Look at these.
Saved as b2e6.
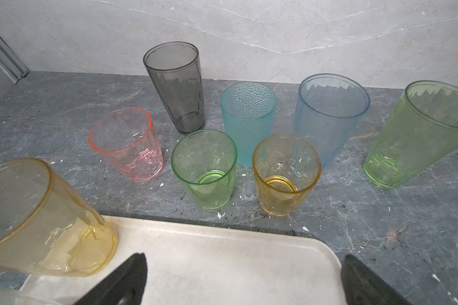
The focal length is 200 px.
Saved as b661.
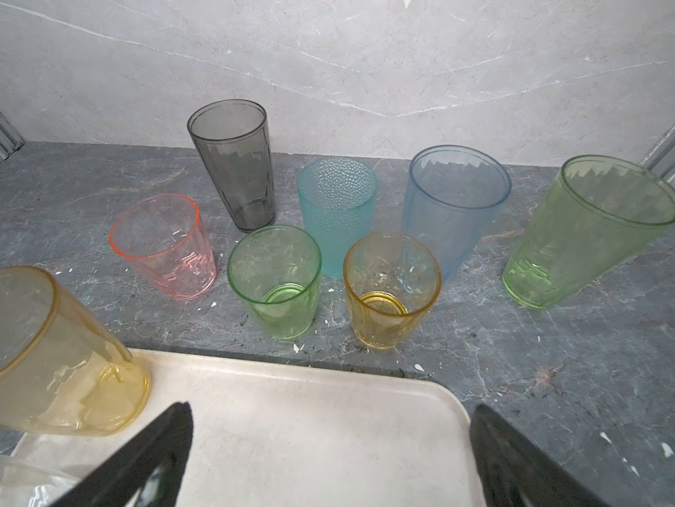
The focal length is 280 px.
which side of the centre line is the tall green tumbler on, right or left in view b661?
Right.

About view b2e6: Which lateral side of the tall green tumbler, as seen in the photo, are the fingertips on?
Left.

